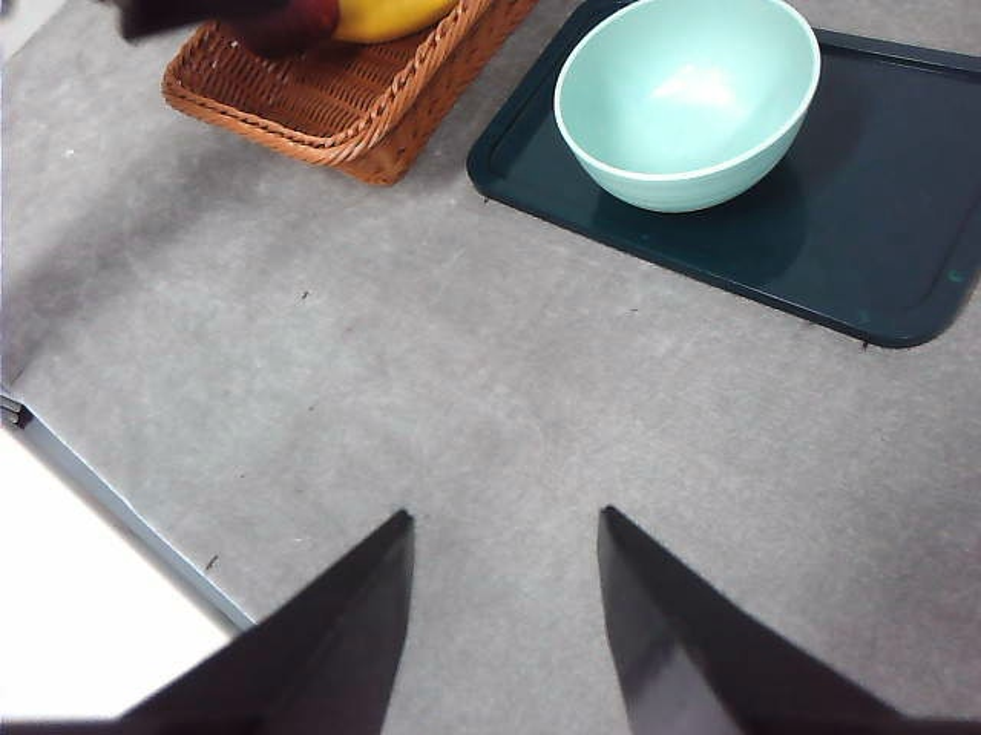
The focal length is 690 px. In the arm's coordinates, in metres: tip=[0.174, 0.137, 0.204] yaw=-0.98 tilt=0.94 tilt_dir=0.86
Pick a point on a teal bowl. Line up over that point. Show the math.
Teal bowl: at (682, 95)
Where the gripper would land: (659, 663)
Offset right in the image ≈ 0.047 m
Offset up in the image ≈ 0.283 m
Image right, in the arm's axes = (cos(yaw), sin(yaw)) = (cos(-0.98), sin(-0.98)) = (0.557, -0.830)
Image up, in the arm's axes = (-sin(yaw), cos(yaw)) = (0.830, 0.557)
Move = offset right · image right + offset up · image up = 0.047 · (0.557, -0.830) + 0.283 · (0.830, 0.557) = (0.261, 0.119) m
Target = tip + move = (0.174, 0.137) + (0.261, 0.119) = (0.435, 0.256) m
Length of the move = √(0.261² + 0.119²) = 0.287 m
Lined up before the move (within 0.02 m)? 0.287 ≥ 0.02, so no
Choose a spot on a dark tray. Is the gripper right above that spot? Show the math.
Dark tray: at (856, 238)
Where the gripper would land: (659, 663)
Offset right in the image ≈ 0.111 m
Offset up in the image ≈ 0.180 m
Image right, in the arm's axes = (cos(yaw), sin(yaw)) = (cos(-0.98), sin(-0.98)) = (0.557, -0.830)
Image up, in the arm's axes = (-sin(yaw), cos(yaw)) = (0.830, 0.557)
Move = offset right · image right + offset up · image up = 0.111 · (0.557, -0.830) + 0.180 · (0.830, 0.557) = (0.211, 0.008) m
Target = tip + move = (0.174, 0.137) + (0.211, 0.008) = (0.385, 0.145) m
Length of the move = √(0.211² + 0.008²) = 0.211 m
Lined up (within 0.02 m)? 0.211 ≥ 0.02, so no
